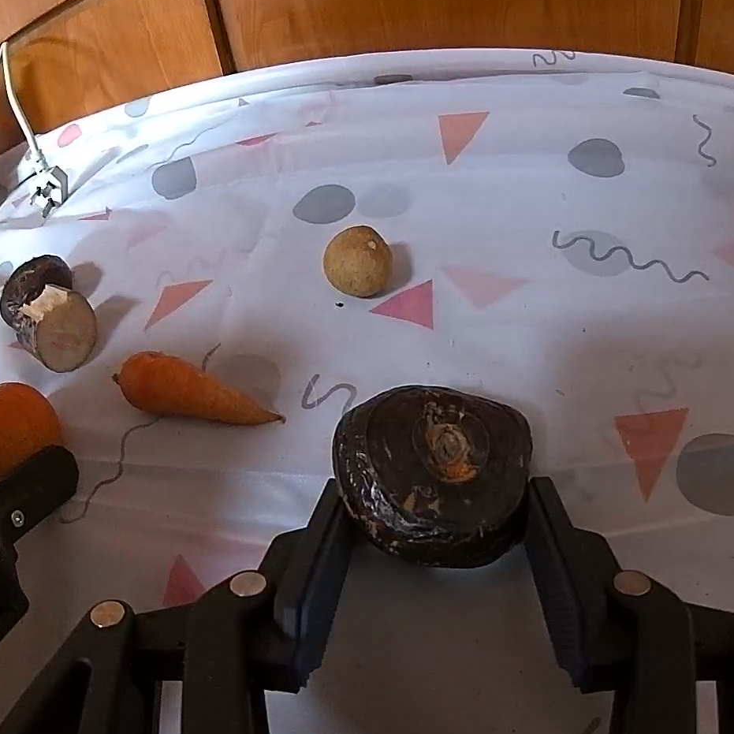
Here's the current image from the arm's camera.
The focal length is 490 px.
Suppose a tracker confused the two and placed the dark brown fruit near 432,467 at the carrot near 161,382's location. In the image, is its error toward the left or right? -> left
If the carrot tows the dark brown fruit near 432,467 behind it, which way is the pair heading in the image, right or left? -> left
